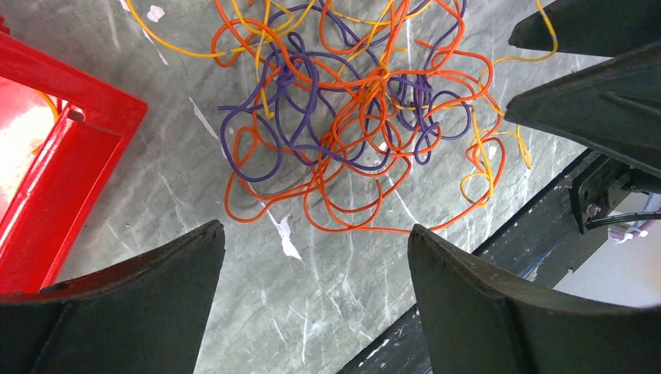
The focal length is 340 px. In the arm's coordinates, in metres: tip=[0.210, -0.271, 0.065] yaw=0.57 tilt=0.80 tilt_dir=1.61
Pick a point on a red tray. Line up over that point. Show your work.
Red tray: pixel (95, 128)
Where the gripper would land: (278, 201)
Error right in the picture ≈ -0.078 m
Error up in the picture ≈ 0.044 m
Picture right, in the arm's axes = (cos(yaw), sin(yaw)) = (cos(0.57), sin(0.57)) = (0.842, 0.540)
Picture up, in the arm's axes = (-sin(yaw), cos(yaw)) = (-0.540, 0.842)
Move = error right * picture right + error up * picture up = -0.078 * (0.842, 0.540) + 0.044 * (-0.540, 0.842) = (-0.089, -0.005) m
Goal = tip + move = (0.210, -0.271) + (-0.089, -0.005) = (0.121, -0.276) m
Distance to move = sqrt((-0.089)^2 + (-0.005)^2) = 0.089 m
Lined up before the move (within 0.02 m)? 0.089 >= 0.02, so no
